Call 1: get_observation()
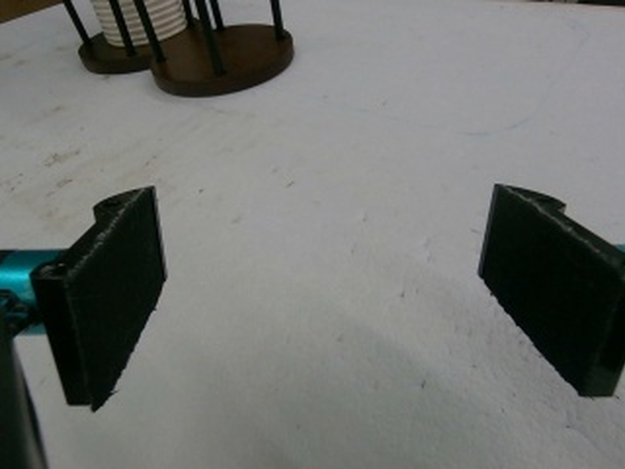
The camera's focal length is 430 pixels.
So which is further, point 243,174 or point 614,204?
Point 243,174.
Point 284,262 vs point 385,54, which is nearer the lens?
Point 284,262.
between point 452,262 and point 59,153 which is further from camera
Point 59,153.
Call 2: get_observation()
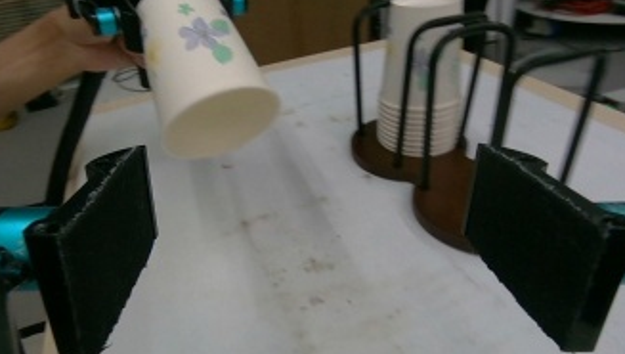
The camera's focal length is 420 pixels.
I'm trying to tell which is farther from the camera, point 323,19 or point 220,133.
Point 323,19.
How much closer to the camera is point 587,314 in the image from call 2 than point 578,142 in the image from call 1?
5.2 inches.
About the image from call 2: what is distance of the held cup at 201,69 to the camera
8.0 inches.
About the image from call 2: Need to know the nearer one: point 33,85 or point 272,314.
Point 272,314.
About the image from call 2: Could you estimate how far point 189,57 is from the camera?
8.1 inches.
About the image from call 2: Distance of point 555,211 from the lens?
3.2 inches.
